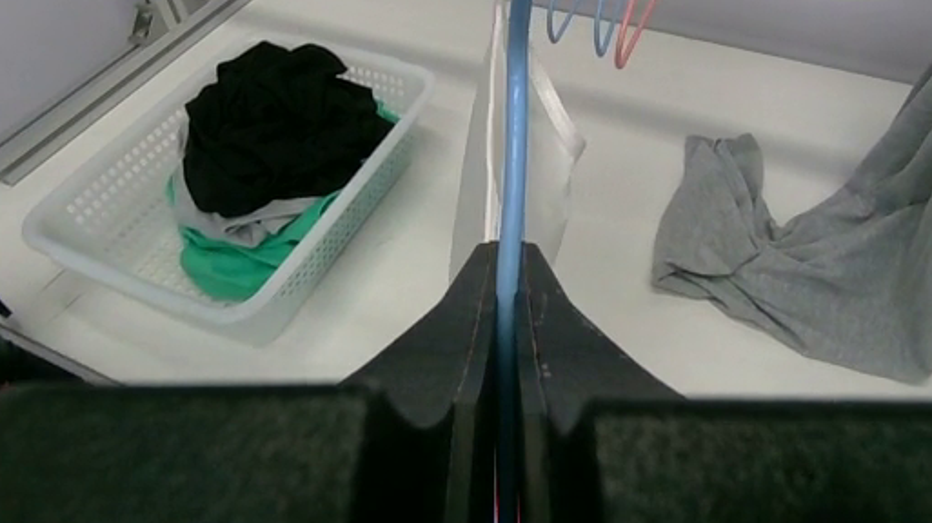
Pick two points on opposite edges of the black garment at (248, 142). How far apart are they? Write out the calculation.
Real size ≈ 19.5 cm
Edges: (185, 176), (357, 85)
Size in the image = √((357 − 185)² + (176 − 85)²) = 195 px
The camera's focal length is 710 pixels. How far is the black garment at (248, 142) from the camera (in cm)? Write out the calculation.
Distance = focal length × real size / size in the image = 710 × 19.5 / 195 = 71.0 cm
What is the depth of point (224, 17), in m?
1.047
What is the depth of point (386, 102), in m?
0.795
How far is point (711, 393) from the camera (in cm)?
59.5
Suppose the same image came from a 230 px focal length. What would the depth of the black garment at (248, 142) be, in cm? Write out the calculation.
Distance = focal length × real size / size in the image = 230 × 19.5 / 195 = 23.0 cm
